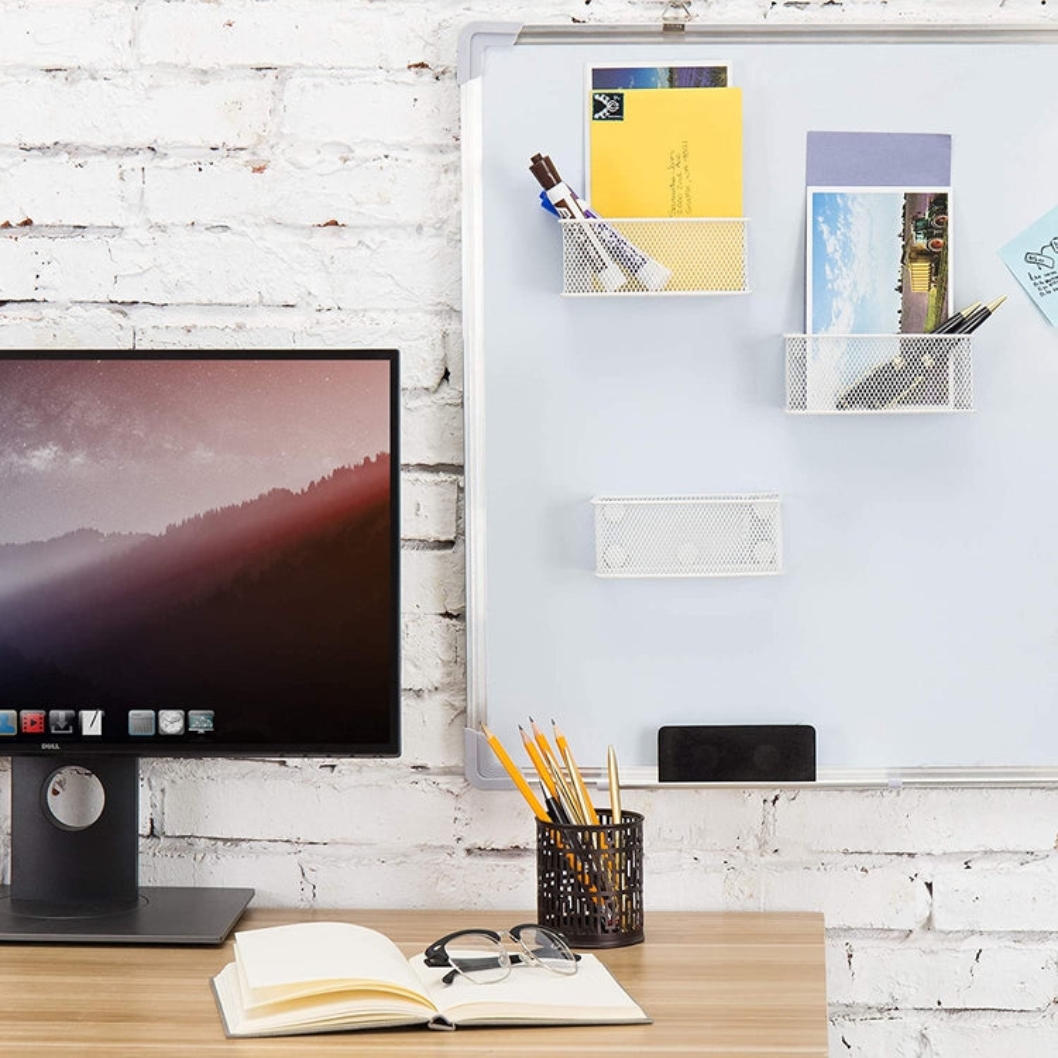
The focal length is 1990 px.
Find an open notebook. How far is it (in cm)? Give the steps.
Position in the image: (395, 986)
Edges: (213, 978), (649, 1020)
Size in pixels = sqrt((649 - 213)^2 + (1020 - 978)^2) = 438 px
Physical size: about 28.4 cm
Depth = focal length * physical size / size in pixels = 1990 * 28.4 / 438 = 129.0 cm
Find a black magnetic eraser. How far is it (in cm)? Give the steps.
Position in the image: (737, 754)
Edges: (658, 754), (814, 752)
Size in pixels = sqrt((814 - 658)^2 + (754 - 752)^2) = 156 px
Physical size: about 12.2 cm
Depth = focal length * physical size / size in pixels = 1990 * 12.2 / 156 = 155.6 cm
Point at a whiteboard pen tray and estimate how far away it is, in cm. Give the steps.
Position in the image: (653, 256)
Edges: (562, 257), (745, 254)
Size in pixels = sqrt((745 - 562)^2 + (257 - 254)^2) = 183 px
Physical size: about 14.1 cm
Depth = focal length * physical size / size in pixels = 1990 * 14.1 / 183 = 153.3 cm
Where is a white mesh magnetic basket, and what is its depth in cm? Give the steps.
Position in the image: (689, 535)
Edges: (596, 536), (782, 533)
Size in pixels = sqrt((782 - 596)^2 + (536 - 533)^2) = 186 px
Physical size: about 14.5 cm
Depth = focal length * physical size / size in pixels = 1990 * 14.5 / 186 = 155.1 cm
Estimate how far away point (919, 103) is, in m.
1.549
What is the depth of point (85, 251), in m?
1.584
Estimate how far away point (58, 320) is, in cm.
158.5
